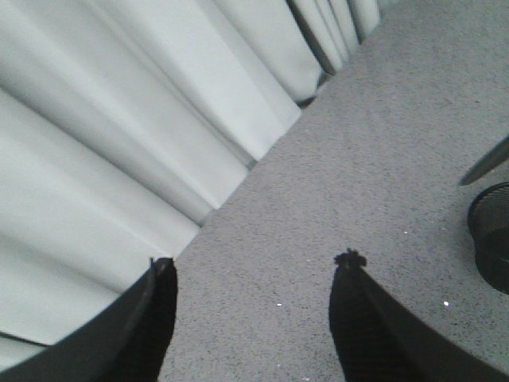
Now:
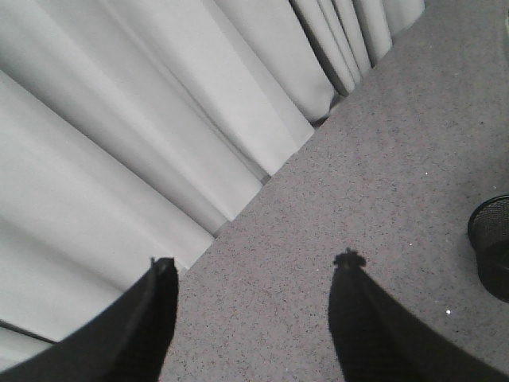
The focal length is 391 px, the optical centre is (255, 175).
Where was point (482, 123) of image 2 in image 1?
[477, 102]
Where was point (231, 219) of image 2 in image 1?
[217, 207]
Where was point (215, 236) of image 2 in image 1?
[201, 226]
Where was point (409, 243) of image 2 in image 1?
[404, 231]
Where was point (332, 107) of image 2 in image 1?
[319, 86]
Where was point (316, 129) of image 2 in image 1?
[303, 110]
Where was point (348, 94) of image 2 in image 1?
[336, 72]
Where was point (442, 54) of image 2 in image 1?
[434, 29]
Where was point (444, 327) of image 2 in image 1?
[442, 320]
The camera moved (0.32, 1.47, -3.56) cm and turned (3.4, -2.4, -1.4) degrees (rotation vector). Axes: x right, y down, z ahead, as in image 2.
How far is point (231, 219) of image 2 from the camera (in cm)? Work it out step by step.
Same point in image 1: (217, 207)
Lens distortion: small
Without the rotation = (217, 207) rotated by (-3.4, 2.4, 1.4) degrees = (232, 230)
Parallax in y = 230 - 219 = 11 px
Pixels from centre = 230 - 175 = 55 px
Depth = (focal length · move down - pixels from centre · move ahead) / parallax = (391 · 1.47 - 55 · (-3.56)) / 11 = (574.77 - (-195.8)) / 11 = 770.57 / 11 = 70.1 cm
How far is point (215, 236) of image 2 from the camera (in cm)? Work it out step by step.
Same point in image 1: (201, 226)
Lens distortion: small
Without the rotation = (201, 226) rotated by (-3.4, 2.4, 1.4) degrees = (216, 248)
Parallax in y = 248 - 236 = 12 px
Pixels from centre = 248 - 175 = 73 px
Depth = (focal length · move down - pixels from centre · move ahead) / parallax = (391 · 1.47 - 73 · (-3.56)) / 12 = (574.77 - (-259.88)) / 12 = 834.65 / 12 = 69.6 cm
